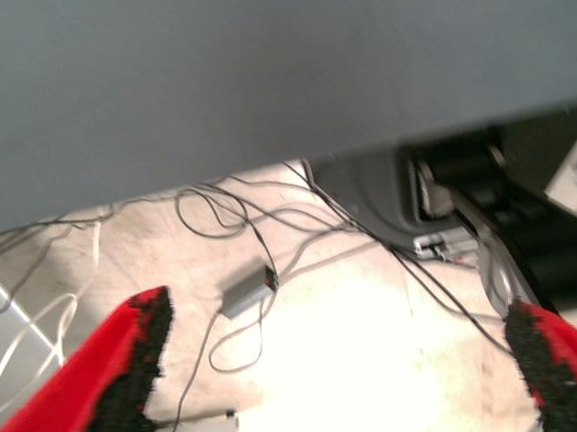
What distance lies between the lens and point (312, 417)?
180.8 centimetres

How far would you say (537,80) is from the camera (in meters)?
0.24

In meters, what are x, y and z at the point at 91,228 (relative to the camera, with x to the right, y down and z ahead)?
(-0.575, 0.035, 1.258)

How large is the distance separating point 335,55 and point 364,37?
0.056 feet

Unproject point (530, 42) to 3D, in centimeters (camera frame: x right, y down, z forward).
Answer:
(13.2, -9.5, 22.6)

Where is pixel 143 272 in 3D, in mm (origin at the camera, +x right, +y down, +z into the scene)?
(-455, 179, 1359)

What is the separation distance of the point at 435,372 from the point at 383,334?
12.80 inches

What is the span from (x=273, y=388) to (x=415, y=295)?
27.06 inches

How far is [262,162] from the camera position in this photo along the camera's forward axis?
10.12 inches

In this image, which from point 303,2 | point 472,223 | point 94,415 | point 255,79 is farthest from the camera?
point 472,223

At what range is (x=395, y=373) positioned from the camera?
1.66 metres

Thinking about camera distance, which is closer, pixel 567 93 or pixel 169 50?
pixel 169 50

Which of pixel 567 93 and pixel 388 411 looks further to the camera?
pixel 388 411

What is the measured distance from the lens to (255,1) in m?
0.21

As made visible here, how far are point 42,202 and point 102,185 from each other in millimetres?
40

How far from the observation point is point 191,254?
4.342 feet

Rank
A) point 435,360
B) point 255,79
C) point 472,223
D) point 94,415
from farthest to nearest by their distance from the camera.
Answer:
point 435,360 > point 472,223 > point 255,79 > point 94,415

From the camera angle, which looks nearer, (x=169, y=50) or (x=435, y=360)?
(x=169, y=50)

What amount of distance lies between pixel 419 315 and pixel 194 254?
2.636 ft

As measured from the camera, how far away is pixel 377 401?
1761 mm

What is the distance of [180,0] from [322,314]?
1.36 meters

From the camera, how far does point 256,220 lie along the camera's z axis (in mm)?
1262

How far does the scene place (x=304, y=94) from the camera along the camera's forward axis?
0.775ft
